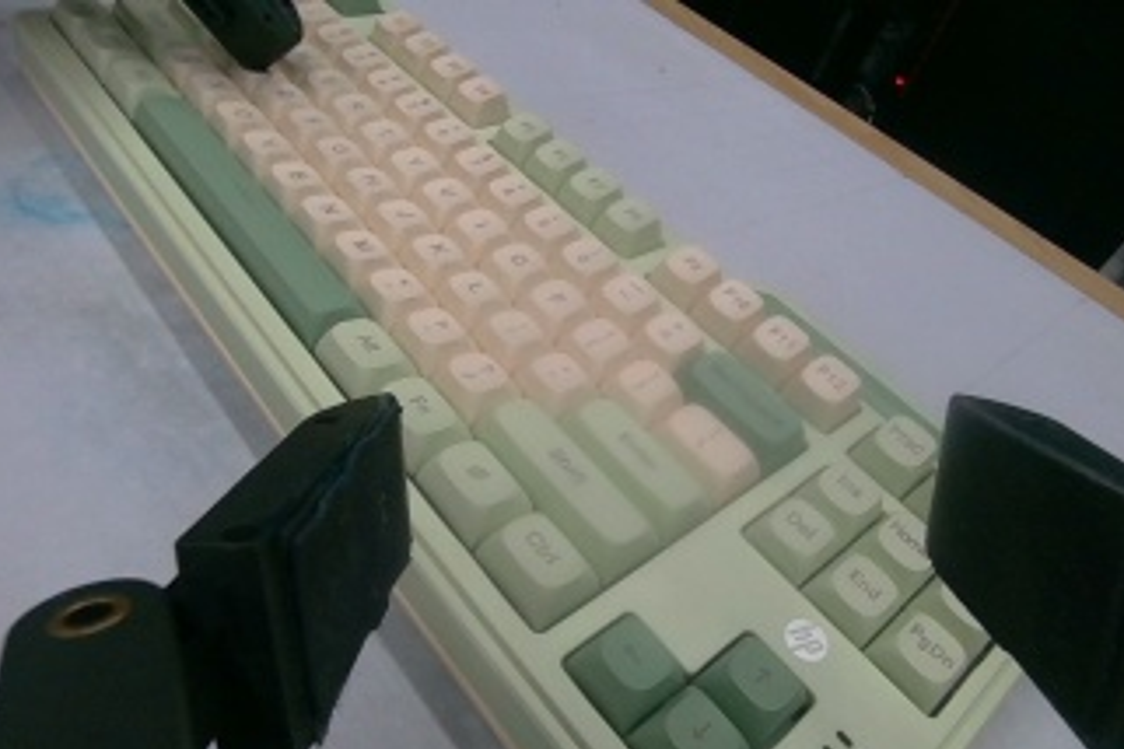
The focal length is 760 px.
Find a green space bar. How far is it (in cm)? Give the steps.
Pixel: (302, 288)
Opposite edges: (221, 233), (267, 195)
Apparent span = sqrt((267 - 221)^2 + (233 - 195)^2) = 60 px
True span ≈ 1.7 cm
Distance = focal length * true span / apparent span = 760 * 1.7 / 60 = 21.5 cm
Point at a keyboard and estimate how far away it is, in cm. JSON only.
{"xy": [730, 673], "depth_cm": 15.3}
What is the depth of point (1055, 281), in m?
0.40
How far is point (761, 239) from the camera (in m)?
0.34
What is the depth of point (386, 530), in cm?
9.0
